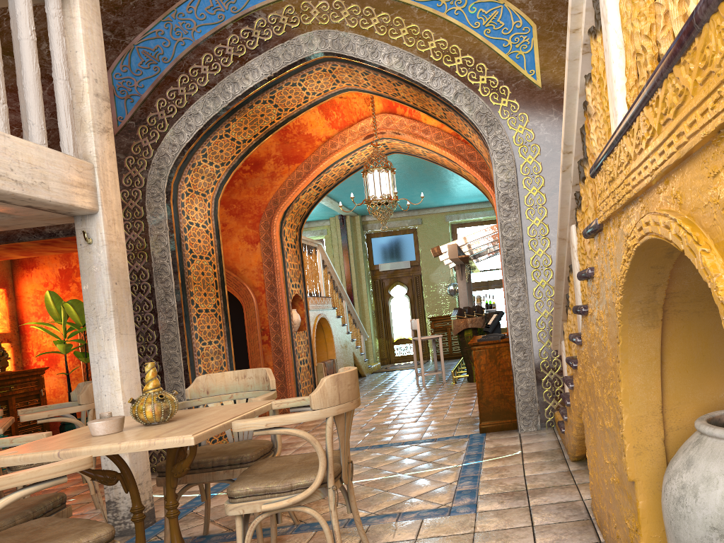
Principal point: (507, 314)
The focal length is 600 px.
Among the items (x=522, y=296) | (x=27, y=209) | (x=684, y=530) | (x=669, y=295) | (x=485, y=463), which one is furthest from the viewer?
(x=522, y=296)

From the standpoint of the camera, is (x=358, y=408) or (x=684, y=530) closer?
(x=684, y=530)

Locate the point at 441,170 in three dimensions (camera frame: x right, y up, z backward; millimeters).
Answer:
(-1466, 3110, -12949)

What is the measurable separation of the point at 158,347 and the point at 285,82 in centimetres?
328

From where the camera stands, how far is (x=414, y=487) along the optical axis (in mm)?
5007

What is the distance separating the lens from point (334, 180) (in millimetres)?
10643

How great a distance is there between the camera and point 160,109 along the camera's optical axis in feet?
21.8

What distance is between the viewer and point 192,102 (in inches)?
262

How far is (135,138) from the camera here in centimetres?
665

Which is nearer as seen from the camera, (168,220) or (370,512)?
(370,512)

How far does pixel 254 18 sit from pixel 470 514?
5865mm

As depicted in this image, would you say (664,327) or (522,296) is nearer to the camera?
(664,327)

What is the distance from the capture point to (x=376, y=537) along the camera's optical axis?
3.97 metres

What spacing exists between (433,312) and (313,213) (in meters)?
4.34

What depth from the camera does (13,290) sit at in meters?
9.83

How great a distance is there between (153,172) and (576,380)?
540 cm

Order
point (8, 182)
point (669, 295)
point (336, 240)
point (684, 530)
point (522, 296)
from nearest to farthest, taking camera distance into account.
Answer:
point (684, 530)
point (669, 295)
point (8, 182)
point (522, 296)
point (336, 240)

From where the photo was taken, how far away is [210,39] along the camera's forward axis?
6630 millimetres

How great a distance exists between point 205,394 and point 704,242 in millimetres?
4111

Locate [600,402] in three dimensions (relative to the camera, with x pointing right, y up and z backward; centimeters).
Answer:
(49, -45, -311)

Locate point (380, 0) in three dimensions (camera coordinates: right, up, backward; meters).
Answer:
(-1.45, 3.46, -6.64)

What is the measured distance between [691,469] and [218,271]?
7147 mm

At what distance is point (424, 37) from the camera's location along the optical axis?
6.64m
